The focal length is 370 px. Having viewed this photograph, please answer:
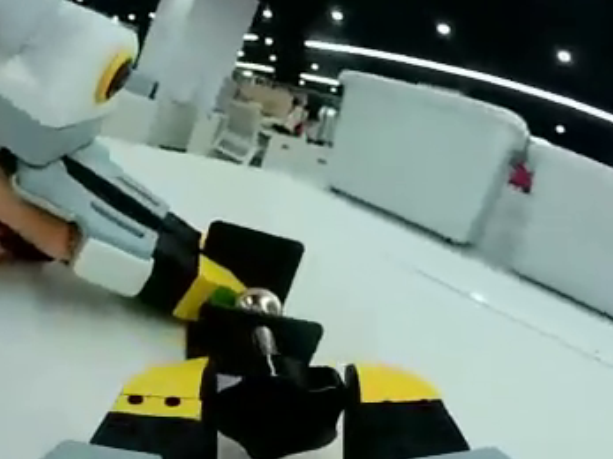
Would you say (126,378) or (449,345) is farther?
(449,345)

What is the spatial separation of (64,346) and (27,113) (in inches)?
3.64

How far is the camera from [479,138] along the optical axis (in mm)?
643

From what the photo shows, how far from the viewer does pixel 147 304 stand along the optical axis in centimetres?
17.8

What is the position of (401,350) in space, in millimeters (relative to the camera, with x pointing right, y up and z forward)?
(63, -81, 233)

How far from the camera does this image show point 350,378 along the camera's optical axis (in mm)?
102

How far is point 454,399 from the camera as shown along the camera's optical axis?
0.623 feet

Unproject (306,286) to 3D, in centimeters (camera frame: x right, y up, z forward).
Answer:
(0.0, -4.4, 28.5)

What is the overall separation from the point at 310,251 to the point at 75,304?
25.2cm

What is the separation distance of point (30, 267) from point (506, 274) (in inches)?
26.77

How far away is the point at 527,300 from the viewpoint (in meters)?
0.469

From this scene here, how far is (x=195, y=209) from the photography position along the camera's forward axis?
14.50 inches

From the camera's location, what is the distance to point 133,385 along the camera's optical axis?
0.279 feet

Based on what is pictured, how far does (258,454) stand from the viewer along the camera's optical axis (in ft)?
0.324

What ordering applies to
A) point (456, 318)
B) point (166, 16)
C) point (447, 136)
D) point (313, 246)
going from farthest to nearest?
point (166, 16) → point (447, 136) → point (313, 246) → point (456, 318)

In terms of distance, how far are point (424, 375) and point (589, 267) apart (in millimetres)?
550

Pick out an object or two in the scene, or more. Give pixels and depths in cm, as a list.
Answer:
- clamp (257, 251): 18.9 cm
- knob (274, 413): 9.7 cm

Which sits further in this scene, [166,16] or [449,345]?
[166,16]
